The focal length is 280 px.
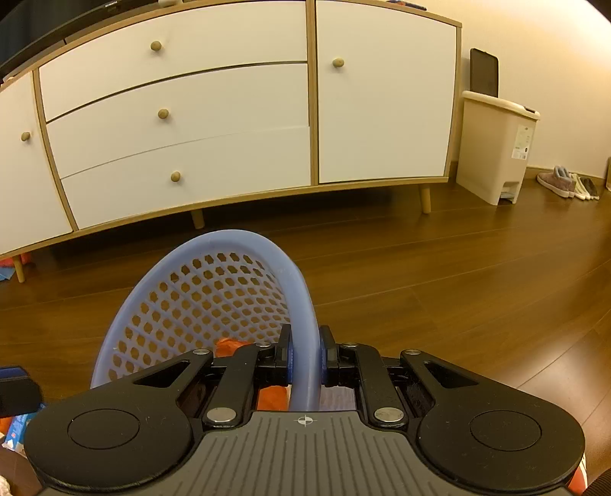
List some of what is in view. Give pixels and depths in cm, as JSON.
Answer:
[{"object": "dark wooden floor", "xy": [457, 290], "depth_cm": 53.0}, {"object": "white sideboard", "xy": [237, 124], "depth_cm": 52.2}, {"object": "cream pedal bin", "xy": [495, 148], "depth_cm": 76.4}]

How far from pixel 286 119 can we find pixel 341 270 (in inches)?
13.33

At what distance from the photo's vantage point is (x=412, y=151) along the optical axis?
24.95 inches

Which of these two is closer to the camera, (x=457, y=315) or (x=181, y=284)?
(x=181, y=284)

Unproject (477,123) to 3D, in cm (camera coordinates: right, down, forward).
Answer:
(64.6, -50.3, 79.6)

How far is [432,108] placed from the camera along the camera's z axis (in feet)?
1.869

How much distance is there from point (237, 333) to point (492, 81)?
1283 mm

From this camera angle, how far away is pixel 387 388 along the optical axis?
0.069 metres

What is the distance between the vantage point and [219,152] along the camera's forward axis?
0.548 metres

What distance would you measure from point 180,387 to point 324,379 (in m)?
0.050

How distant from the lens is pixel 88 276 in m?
0.605

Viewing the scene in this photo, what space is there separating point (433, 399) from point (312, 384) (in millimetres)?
46

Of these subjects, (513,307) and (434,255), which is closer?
(513,307)

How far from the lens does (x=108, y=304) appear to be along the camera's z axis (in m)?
0.522

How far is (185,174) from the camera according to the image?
55.7 cm

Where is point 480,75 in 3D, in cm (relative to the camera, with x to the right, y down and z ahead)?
(71.3, -73.6, 77.0)

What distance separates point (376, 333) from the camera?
1.505ft

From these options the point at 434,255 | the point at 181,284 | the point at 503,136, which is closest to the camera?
the point at 181,284
